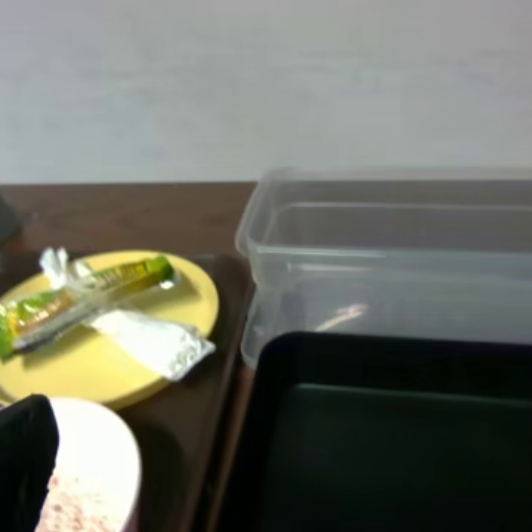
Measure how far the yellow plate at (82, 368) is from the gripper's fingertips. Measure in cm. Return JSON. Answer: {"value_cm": 29.4}
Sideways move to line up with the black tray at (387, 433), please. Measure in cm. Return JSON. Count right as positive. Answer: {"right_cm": 6.1}
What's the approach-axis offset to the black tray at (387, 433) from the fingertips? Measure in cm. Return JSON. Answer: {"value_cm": 15.3}
